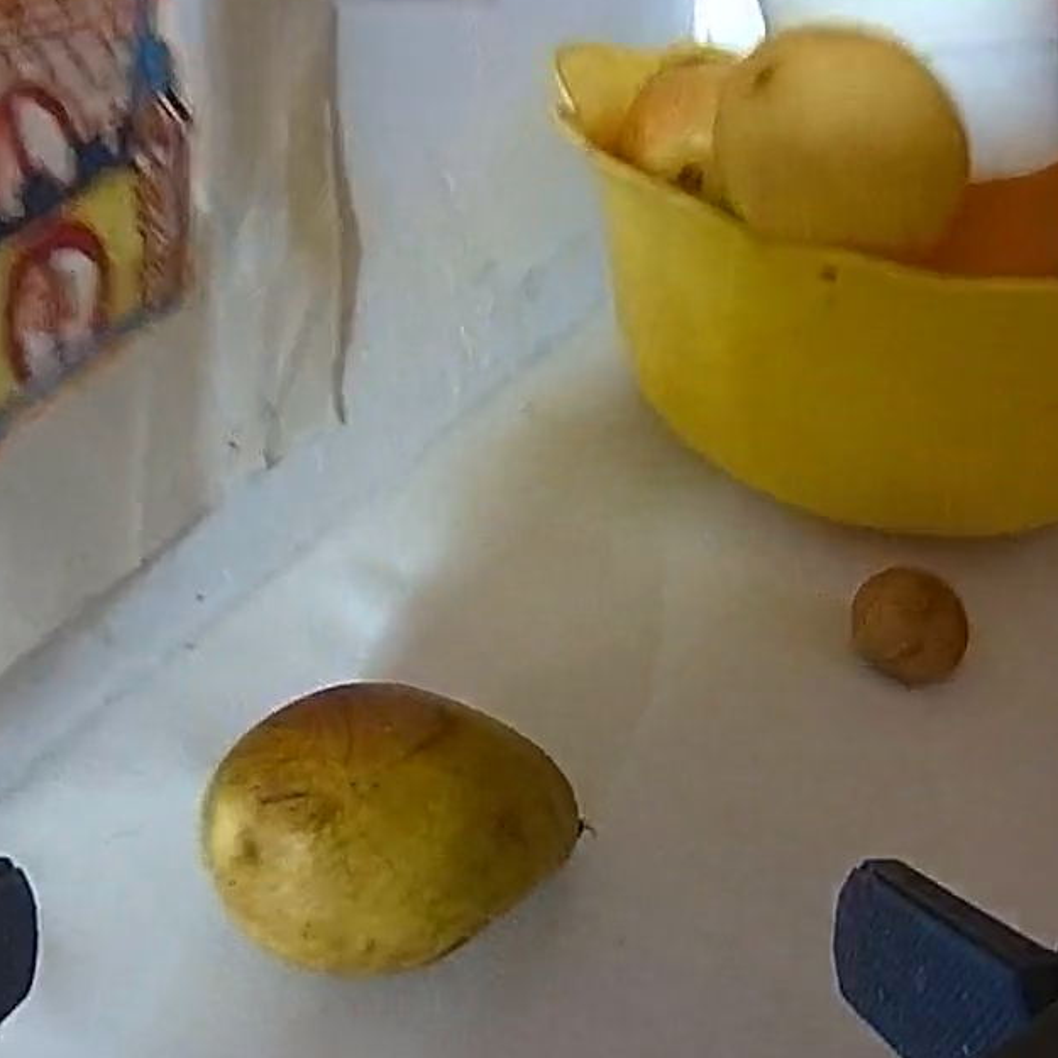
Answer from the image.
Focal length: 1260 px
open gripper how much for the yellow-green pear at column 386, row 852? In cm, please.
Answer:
5.9
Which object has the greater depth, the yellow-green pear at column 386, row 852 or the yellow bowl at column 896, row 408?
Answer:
yellow bowl
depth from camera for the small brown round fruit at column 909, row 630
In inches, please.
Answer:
11.0
